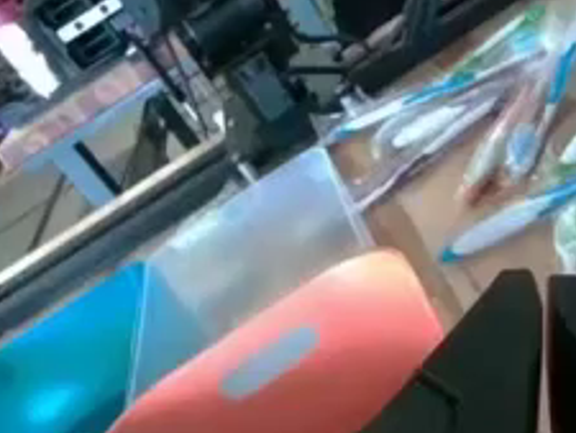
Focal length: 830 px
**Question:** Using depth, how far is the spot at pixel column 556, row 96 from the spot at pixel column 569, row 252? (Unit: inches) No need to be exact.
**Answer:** 7

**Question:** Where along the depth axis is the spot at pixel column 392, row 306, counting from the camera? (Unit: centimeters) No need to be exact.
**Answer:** 34

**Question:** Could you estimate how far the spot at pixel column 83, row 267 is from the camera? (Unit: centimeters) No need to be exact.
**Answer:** 81

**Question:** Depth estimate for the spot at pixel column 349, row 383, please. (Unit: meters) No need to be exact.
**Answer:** 0.36

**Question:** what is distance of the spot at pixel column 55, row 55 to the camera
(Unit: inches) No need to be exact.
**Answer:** 79

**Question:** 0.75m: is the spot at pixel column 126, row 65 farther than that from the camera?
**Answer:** Yep

